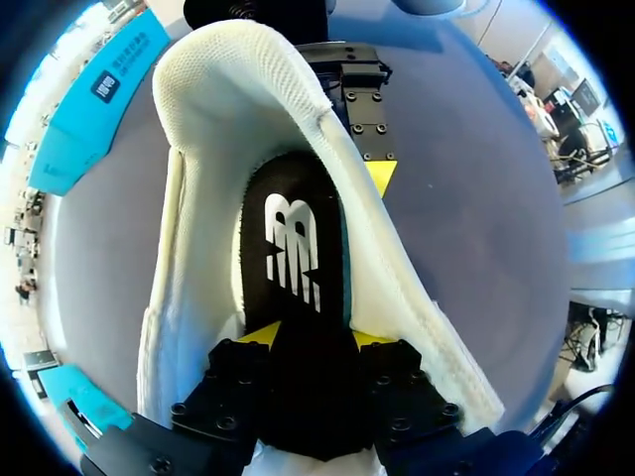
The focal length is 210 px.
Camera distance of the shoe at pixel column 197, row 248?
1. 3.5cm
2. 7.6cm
2
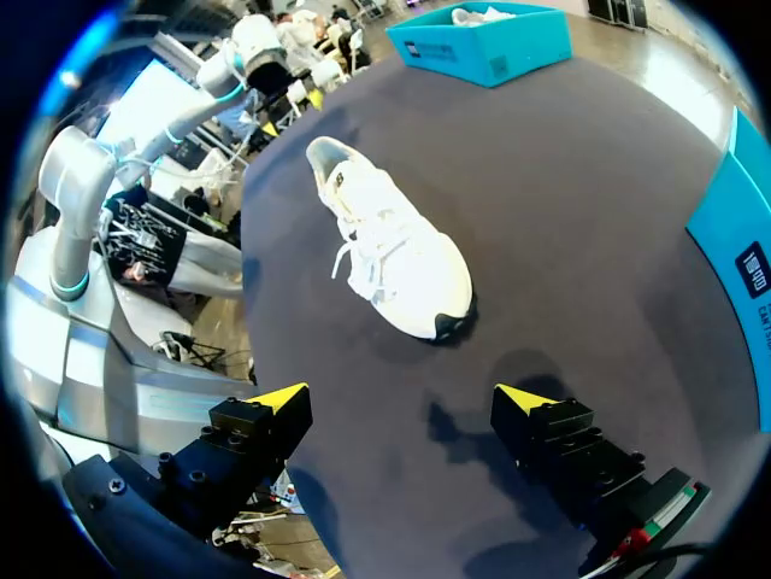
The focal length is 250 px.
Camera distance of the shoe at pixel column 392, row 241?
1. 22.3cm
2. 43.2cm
1
